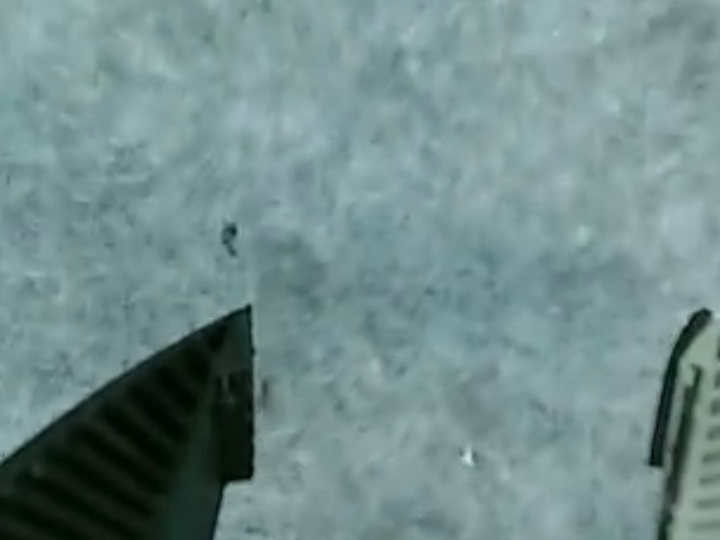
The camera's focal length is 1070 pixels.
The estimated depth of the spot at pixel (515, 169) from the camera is 13.3 cm.
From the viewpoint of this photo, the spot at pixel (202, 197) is 13.8 cm away.
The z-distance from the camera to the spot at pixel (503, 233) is 13.7 cm.
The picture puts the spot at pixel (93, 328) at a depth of 14.8 cm.
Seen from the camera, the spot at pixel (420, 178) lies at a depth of 13.5 cm.
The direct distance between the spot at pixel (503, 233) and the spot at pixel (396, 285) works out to 1.5 cm.
